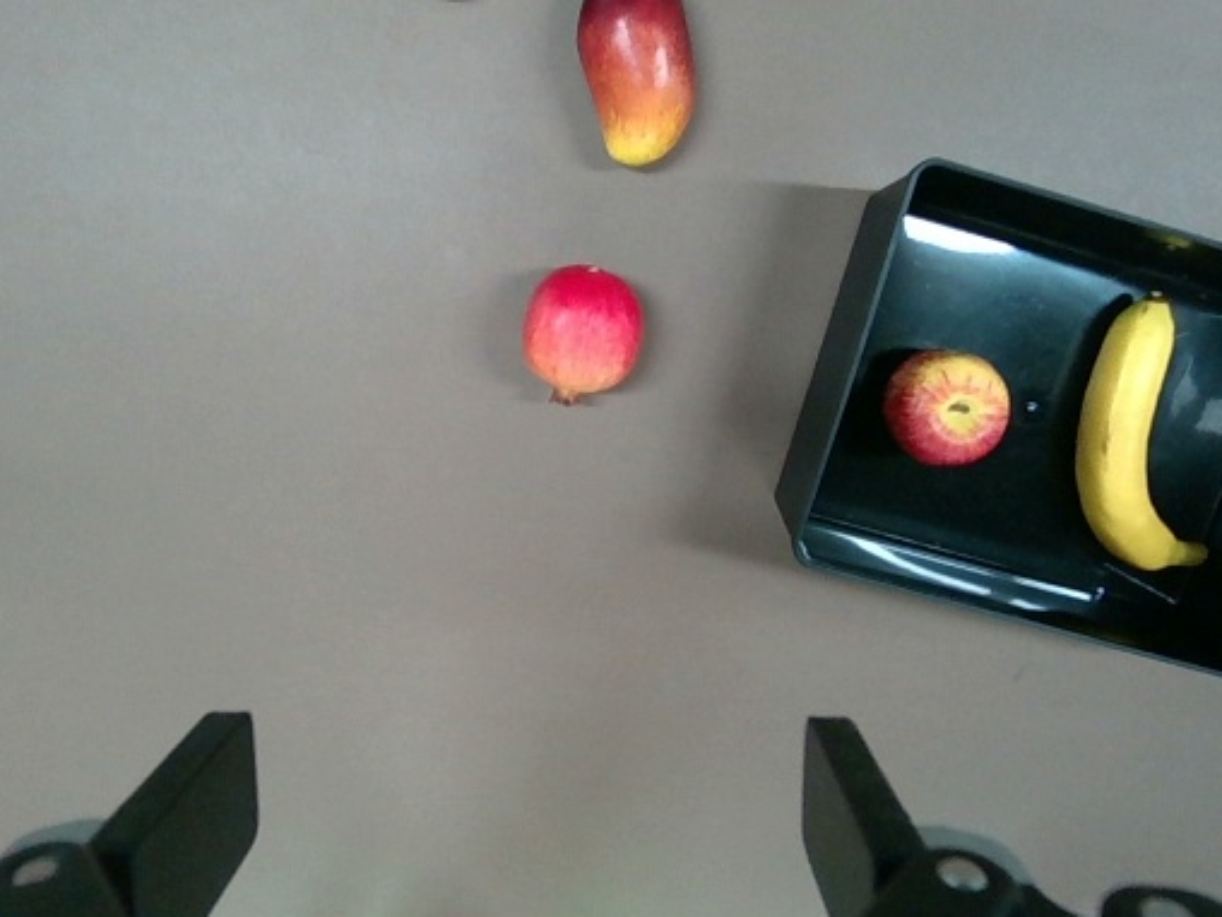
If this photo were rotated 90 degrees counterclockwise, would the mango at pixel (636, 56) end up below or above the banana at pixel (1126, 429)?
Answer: below
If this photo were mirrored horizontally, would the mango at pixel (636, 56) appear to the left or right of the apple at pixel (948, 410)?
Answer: right
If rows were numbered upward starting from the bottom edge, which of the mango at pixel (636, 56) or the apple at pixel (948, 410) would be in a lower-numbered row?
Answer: the apple
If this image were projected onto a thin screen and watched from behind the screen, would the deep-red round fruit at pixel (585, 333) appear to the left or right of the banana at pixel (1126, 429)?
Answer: right
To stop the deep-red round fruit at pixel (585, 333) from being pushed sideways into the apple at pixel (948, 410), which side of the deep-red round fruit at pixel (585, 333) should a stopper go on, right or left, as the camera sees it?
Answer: right
